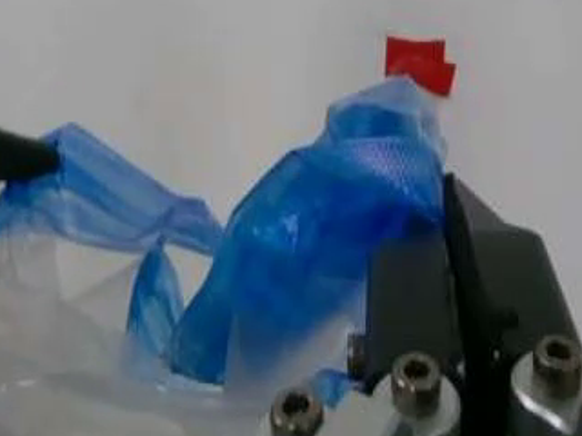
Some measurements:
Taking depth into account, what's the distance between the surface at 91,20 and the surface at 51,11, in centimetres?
5 centimetres
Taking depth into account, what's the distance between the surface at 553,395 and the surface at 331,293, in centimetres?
6 centimetres
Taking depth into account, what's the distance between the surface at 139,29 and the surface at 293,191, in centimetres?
52 centimetres
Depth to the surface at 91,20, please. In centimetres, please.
64 centimetres
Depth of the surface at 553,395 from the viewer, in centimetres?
8 centimetres
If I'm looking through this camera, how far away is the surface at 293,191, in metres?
0.13 metres
